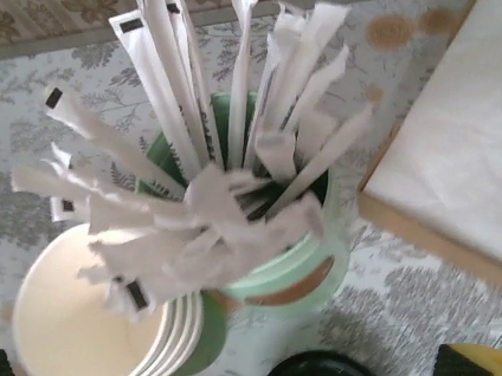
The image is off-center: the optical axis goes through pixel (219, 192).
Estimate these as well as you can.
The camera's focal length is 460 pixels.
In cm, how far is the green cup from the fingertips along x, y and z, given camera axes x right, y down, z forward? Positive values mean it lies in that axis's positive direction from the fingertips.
(4.7, 0.2, 15.1)
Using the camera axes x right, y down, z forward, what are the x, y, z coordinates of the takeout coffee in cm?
(-6.7, 6.9, 24.3)
